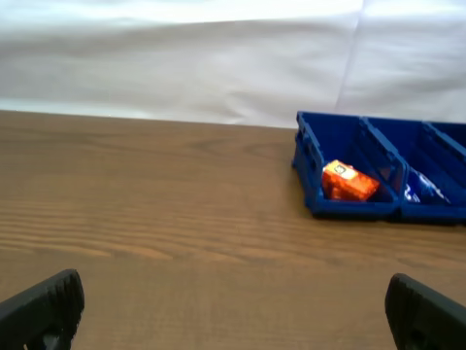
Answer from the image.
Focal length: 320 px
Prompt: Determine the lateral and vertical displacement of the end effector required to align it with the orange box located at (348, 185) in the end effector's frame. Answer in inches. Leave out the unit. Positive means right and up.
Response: 5.0, -4.2

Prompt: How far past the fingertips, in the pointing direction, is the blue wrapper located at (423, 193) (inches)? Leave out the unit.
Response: 11.4

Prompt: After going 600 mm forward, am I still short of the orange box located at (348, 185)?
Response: No

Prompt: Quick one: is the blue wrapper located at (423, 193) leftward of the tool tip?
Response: No

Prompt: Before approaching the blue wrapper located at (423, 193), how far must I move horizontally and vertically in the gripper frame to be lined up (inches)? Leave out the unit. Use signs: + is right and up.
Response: 9.1, -4.9

